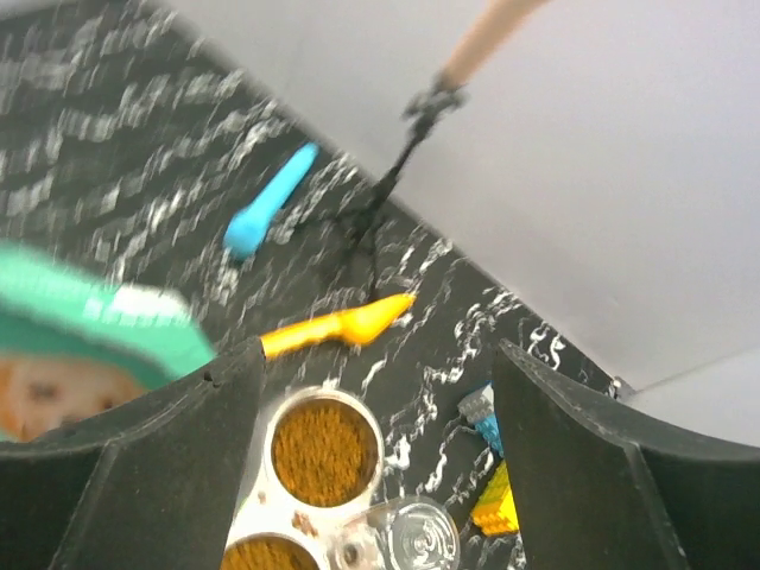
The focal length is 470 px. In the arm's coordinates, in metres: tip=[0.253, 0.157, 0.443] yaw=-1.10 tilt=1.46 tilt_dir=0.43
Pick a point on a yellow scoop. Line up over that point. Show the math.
Yellow scoop: at (360, 325)
Spot straight below the gripper: (229, 521)
Gap right in the image: about 0.117 m
Gap up in the image: about 0.225 m
Image right, in the arm's axes = (cos(yaw), sin(yaw)) = (cos(-1.10), sin(-1.10)) = (0.454, -0.891)
Image up, in the arm's axes = (-sin(yaw), cos(yaw)) = (0.891, 0.454)
Move = gap right * image right + gap up * image up = 0.117 * (0.454, -0.891) + 0.225 * (0.891, 0.454) = (0.254, -0.002) m
Target = tip + move = (0.253, 0.157) + (0.254, -0.002) = (0.507, 0.155) m
Length of the move = sqrt(0.254^2 + (-0.002)^2) = 0.254 m
Lined up before moving (within 0.02 m)? 0.254 >= 0.02, so no
